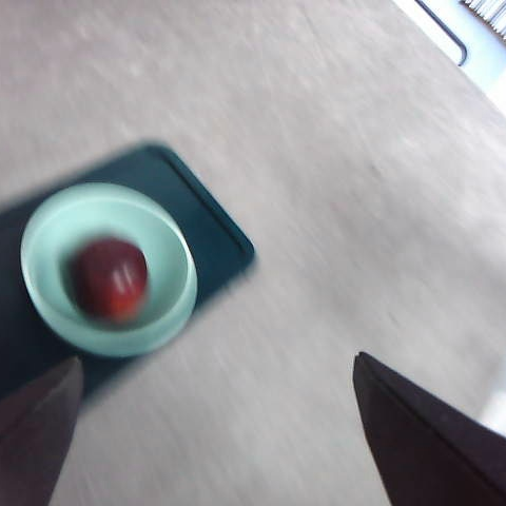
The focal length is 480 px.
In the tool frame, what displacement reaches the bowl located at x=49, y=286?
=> left 5.1 inches, down 3.1 inches and forward 8.9 inches
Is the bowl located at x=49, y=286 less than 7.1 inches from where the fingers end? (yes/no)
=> no
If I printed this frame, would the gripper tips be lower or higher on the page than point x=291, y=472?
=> higher
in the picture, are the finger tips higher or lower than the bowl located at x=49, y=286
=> lower
